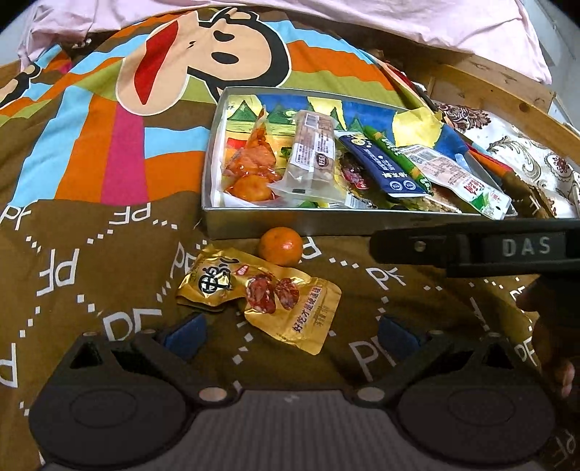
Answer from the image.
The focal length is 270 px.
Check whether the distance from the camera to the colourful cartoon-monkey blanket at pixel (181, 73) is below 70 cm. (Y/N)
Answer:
Y
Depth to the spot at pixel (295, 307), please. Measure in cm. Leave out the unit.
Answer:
15.8
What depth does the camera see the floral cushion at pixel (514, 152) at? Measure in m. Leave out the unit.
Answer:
0.348
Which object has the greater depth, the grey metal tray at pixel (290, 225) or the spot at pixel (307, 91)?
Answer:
spot at pixel (307, 91)
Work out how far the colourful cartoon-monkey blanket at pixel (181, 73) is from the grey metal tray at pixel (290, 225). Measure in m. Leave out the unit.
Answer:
0.308
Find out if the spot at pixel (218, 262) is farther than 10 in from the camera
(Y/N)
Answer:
N
